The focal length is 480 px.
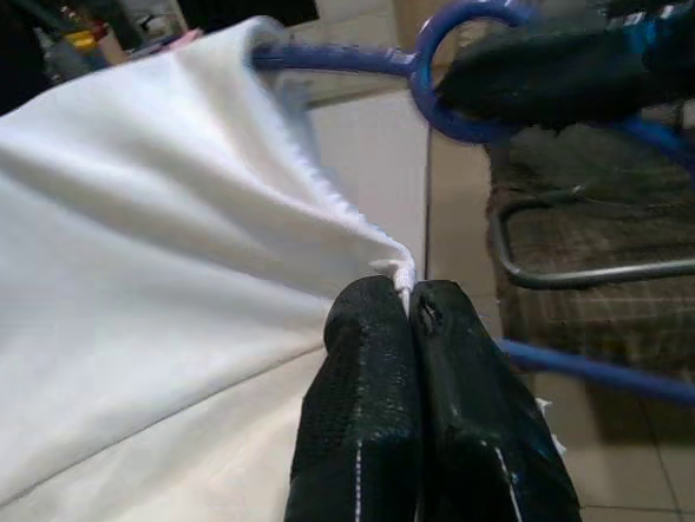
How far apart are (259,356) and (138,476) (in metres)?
0.039

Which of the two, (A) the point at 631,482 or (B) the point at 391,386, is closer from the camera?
(B) the point at 391,386

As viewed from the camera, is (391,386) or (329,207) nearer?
(391,386)

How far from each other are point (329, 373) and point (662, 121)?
5.20 inches

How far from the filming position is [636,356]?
0.694 m

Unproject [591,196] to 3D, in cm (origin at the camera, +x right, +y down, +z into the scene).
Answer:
(44.9, -11.8, 86.1)

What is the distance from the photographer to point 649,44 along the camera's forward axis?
0.122 m

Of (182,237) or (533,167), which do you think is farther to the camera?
(533,167)

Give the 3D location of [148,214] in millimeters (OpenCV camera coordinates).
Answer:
(-53, -12, 128)

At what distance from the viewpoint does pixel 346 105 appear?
0.677 meters

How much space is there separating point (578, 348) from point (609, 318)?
0.068 m

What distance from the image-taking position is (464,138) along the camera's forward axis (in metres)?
0.144

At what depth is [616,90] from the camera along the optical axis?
5.05 inches

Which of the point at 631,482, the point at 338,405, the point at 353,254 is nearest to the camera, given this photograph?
the point at 338,405

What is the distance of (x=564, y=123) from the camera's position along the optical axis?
0.140 metres

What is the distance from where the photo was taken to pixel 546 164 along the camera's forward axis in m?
0.878

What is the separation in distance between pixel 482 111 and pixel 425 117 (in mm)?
17

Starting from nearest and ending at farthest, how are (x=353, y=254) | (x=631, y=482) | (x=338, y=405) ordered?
(x=338, y=405)
(x=353, y=254)
(x=631, y=482)

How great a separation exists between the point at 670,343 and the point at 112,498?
0.764 m

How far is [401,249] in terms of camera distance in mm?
106

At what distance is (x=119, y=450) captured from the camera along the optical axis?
0.118m

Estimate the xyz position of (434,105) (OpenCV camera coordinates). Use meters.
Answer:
(0.026, -0.046, 0.140)
